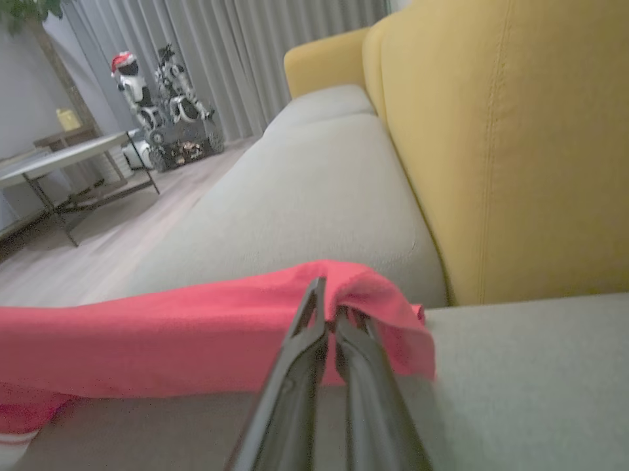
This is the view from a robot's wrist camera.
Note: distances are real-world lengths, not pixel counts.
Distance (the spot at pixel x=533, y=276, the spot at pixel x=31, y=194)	288 cm
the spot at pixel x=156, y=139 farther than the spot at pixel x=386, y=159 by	218 cm
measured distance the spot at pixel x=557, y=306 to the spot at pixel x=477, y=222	13 cm
